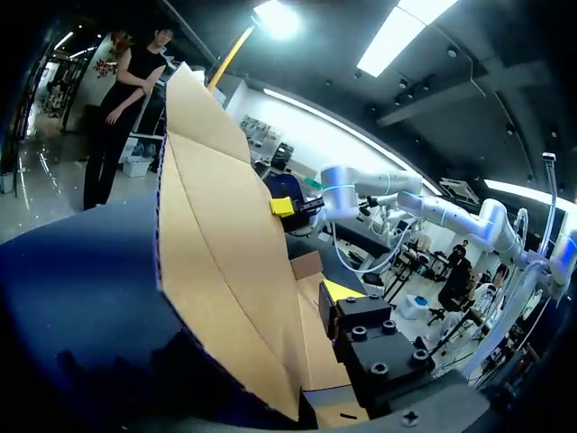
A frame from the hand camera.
What distance separates pixel (425, 103) from the camera? Round it. -> ~2.1 m.
Is pixel (425, 148) in front of pixel (428, 186), as seen from the camera? -> Yes.
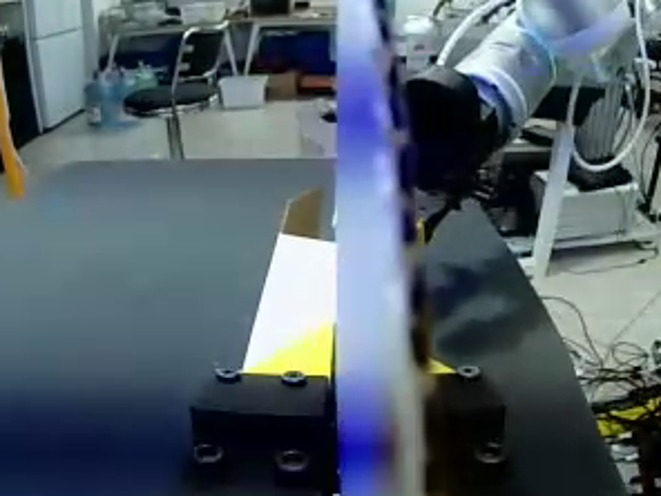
What distance separates pixel (50, 340) from the camera? Round it. -> ~0.4 m.
Is pixel (202, 356) in front of pixel (186, 302), as seen from the camera? -> Yes.
